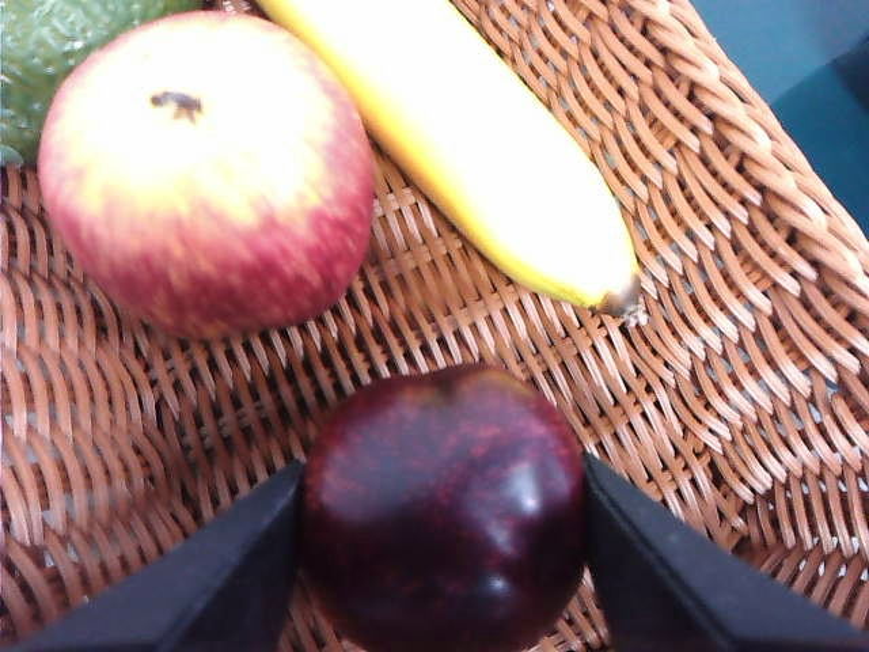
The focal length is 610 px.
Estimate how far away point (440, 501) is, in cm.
10.0
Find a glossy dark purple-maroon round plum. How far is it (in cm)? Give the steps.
Pixel: (441, 503)
Edges: (303, 508), (581, 508)
Size in pixels = 581 - 303 = 278 px
Physical size ≈ 4.8 cm
Distance = focal length * physical size / size in pixels = 610 * 4.8 / 278 = 10.5 cm
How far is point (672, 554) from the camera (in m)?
0.084
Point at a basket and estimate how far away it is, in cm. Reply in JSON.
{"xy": [728, 404], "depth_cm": 16.1}
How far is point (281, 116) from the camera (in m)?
0.122
